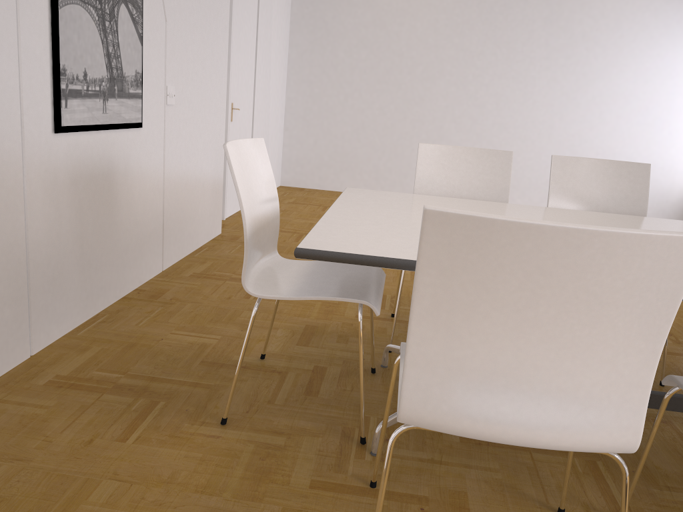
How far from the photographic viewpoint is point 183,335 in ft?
8.85

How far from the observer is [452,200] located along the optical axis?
8.36ft

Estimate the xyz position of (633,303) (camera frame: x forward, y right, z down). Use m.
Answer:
(1.04, 0.52, 0.10)

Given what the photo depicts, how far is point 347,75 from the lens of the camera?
7.21 m

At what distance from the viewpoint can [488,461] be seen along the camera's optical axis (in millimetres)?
1917

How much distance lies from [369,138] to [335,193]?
81cm

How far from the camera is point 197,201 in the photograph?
411 centimetres

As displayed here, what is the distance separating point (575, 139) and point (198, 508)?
664cm

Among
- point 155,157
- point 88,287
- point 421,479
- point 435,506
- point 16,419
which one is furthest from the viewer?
point 155,157

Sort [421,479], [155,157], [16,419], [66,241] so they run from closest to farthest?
[421,479]
[16,419]
[66,241]
[155,157]

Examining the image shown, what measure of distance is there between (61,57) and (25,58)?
0.20 m

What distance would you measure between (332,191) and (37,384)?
5.54 metres

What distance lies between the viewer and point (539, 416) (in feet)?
3.72

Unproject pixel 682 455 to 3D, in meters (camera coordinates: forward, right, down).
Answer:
(2.05, 1.18, 0.74)

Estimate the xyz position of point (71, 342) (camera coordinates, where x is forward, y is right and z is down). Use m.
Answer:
(2.53, -1.16, 0.42)

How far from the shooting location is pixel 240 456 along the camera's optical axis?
1.83m

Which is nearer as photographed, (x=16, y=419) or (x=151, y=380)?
(x=16, y=419)

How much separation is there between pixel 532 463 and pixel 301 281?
975 mm

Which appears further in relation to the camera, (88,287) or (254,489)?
(88,287)

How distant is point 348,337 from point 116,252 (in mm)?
1252

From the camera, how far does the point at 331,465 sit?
1.83 m

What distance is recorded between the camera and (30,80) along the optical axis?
2.18 m

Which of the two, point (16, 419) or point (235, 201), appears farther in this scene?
point (235, 201)
